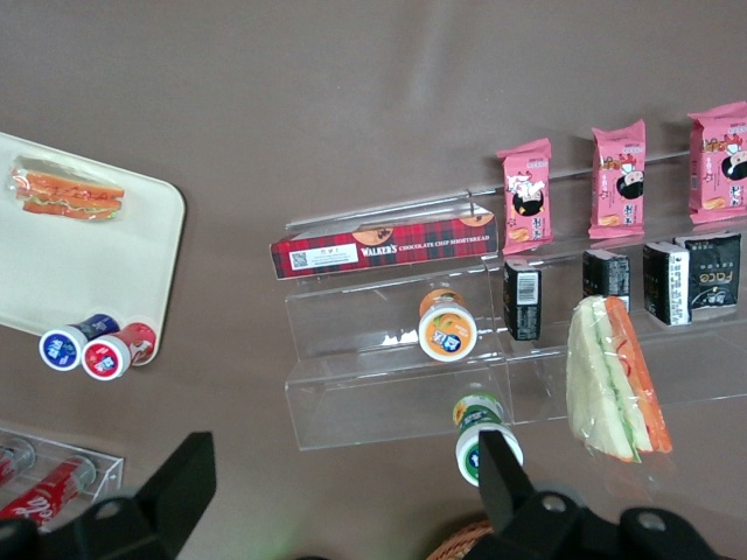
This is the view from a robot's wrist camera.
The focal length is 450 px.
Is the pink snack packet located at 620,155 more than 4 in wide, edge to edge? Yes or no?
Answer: no
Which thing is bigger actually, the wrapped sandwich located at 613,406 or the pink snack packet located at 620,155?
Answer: wrapped sandwich
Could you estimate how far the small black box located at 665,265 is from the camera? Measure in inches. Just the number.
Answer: 16.9
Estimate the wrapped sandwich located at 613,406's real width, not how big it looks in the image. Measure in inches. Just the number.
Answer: 3.0
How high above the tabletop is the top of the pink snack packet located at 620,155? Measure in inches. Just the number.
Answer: 2.8
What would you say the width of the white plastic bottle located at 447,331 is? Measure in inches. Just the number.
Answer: 2.1
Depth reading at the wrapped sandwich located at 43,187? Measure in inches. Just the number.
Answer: 20.3
